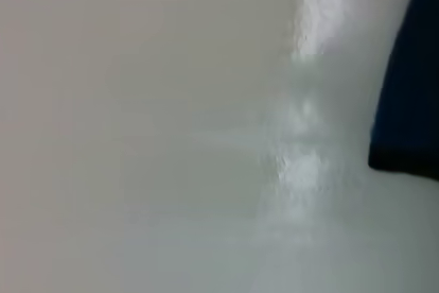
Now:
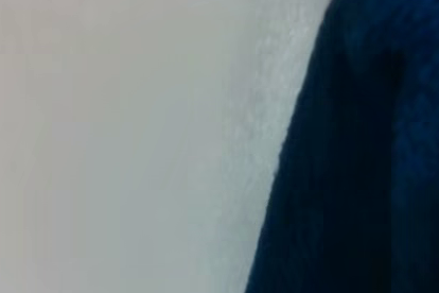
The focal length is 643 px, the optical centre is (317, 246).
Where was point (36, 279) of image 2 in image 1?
[259, 28]
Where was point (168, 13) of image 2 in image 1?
out of view
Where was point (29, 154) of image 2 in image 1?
out of view
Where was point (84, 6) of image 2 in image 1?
out of view
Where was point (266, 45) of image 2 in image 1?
out of view
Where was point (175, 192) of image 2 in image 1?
out of view
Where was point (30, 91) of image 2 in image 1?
out of view
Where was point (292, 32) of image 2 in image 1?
out of view
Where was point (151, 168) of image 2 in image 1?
out of view
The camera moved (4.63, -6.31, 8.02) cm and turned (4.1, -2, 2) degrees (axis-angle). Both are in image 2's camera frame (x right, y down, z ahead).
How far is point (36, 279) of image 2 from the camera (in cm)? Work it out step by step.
Same point in image 1: (259, 28)
Lens distortion: small
Without the rotation = (259, 28) rotated by (-4.1, 2, -2) degrees = (276, 80)
Disparity in x = 276 - 36 = 240 px
Pixels from centre = 276 - 317 = -41 px
Depth = (focal length * move right - pixels from centre * move ahead) / disparity = (643 * 4.63 - (-41) * 8.02) / 240 = (2977.09 - (-328.82)) / 240 = 3305.91 / 240 = 13.8 cm
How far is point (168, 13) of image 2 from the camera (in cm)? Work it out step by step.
Same point in image 1: out of view, so can't triangulate
Estimated depth ~ 12.2 cm
